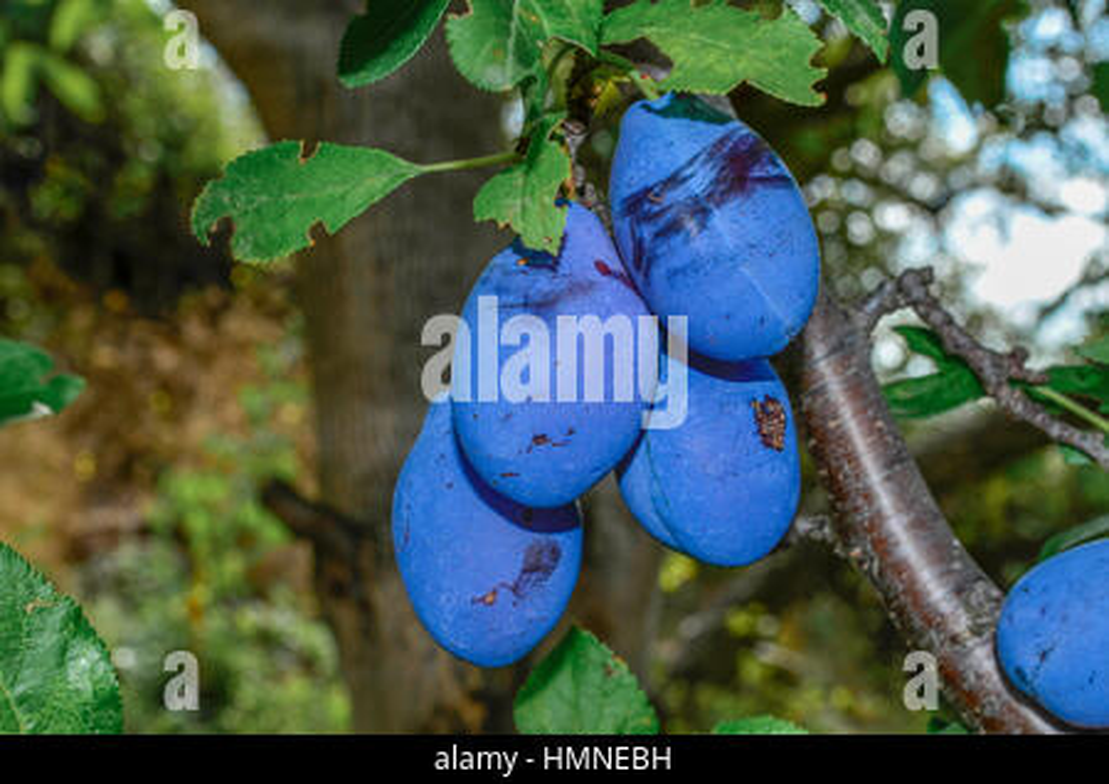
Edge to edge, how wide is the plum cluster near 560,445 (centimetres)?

About 6.6 cm.

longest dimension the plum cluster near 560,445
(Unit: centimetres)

About 10.1 cm.

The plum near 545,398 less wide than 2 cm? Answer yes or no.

No.

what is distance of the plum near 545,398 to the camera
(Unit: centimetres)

About 24.3 cm.

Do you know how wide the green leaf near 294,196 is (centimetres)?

About 1.9 cm.

